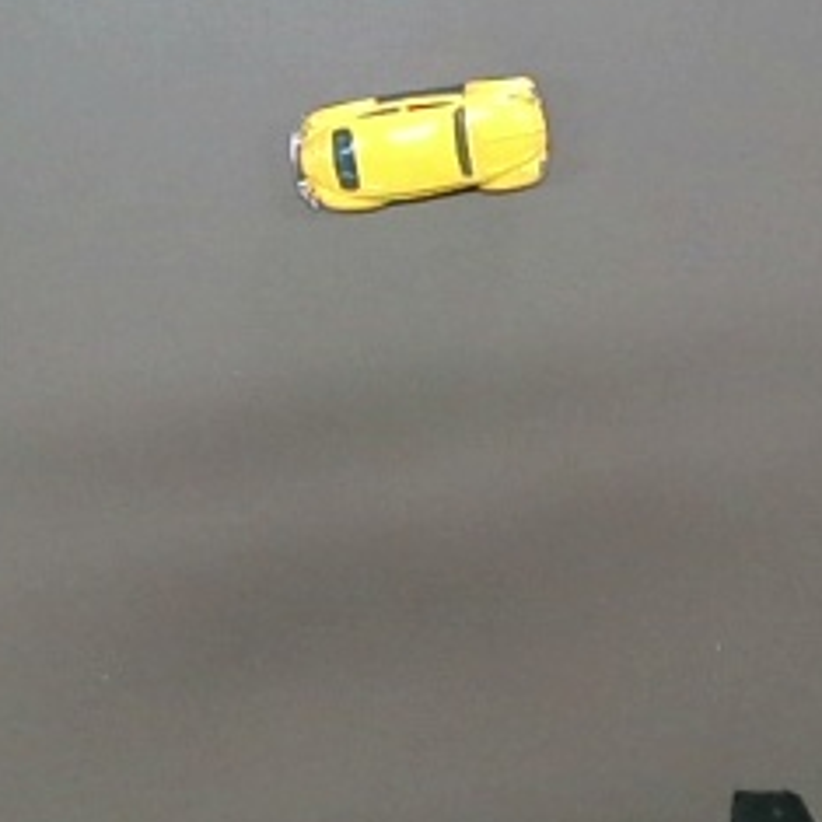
Q: From this photo, how wide is the yellow beetle car in mm? No need to be exact. Answer in a sentence.
A: The true width of the yellow beetle car is 44 millimetres.
Q: Report the depth value at the yellow beetle car. (Unit: mm) No need to be exact. Answer in a sentence.
A: The estimated depth of the yellow beetle car from the camera is 568 millimetres.
Q: How long do you think the yellow beetle car is in mm? No need to be exact. Answer in a sentence.
A: At full length, the yellow beetle car measures close to 111 millimetres.
